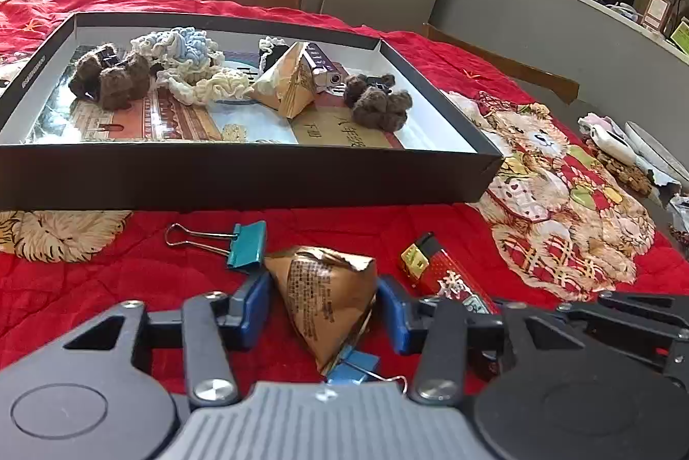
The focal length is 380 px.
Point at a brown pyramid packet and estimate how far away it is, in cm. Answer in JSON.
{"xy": [327, 303], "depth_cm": 12.9}
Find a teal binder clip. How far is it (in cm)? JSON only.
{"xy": [245, 246], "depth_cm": 17.1}
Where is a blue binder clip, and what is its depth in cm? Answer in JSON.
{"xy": [352, 367], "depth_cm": 13.5}
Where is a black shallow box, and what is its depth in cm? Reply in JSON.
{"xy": [229, 180], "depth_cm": 18.6}
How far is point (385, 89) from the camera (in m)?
0.293
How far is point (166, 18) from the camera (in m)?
0.310
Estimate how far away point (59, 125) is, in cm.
20.3
